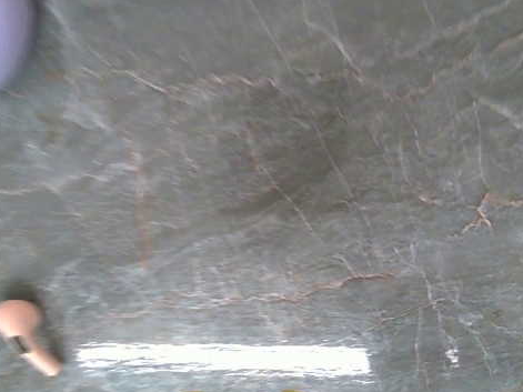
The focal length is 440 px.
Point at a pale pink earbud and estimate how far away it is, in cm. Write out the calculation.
Pixel: (14, 319)
Edge pixels: (2, 302), (60, 368)
Size in pixels = √((60 - 2)² + (368 - 302)²) = 88 px
Real size ≈ 3.2 cm
Depth = focal length · real size / size in pixels = 440 · 3.2 / 88 = 16.0 cm
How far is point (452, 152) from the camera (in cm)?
12.7
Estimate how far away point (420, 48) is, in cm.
12.0
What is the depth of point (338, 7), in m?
0.119
